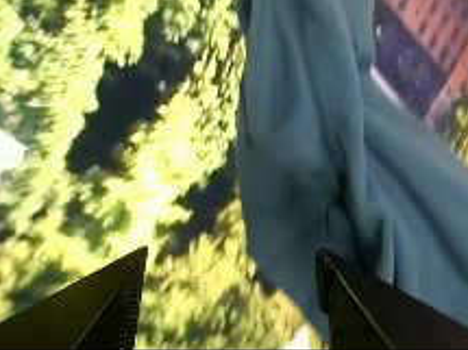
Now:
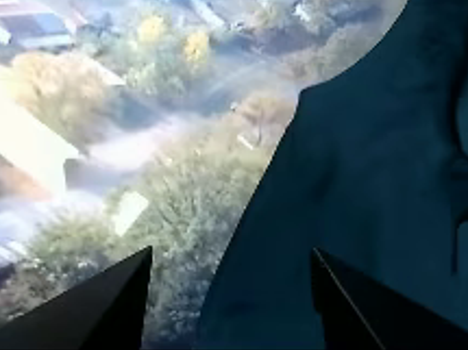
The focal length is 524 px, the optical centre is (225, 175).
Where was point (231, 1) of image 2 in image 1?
out of view
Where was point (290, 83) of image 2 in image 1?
out of view
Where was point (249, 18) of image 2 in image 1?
out of view
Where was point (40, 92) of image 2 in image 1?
out of view
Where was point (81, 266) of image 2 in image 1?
out of view
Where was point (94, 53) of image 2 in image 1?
out of view
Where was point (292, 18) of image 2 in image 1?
out of view
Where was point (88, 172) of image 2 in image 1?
out of view
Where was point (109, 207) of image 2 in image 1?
out of view
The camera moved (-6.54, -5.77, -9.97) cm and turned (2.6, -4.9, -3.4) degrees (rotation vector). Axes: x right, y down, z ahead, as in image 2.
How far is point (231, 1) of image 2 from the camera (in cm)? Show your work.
In image 1: out of view, so can't triangulate
Depth by eye ≈ 35.0 cm
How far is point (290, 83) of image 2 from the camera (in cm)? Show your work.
In image 1: out of view, so can't triangulate
Depth by eye ≈ 36.5 cm
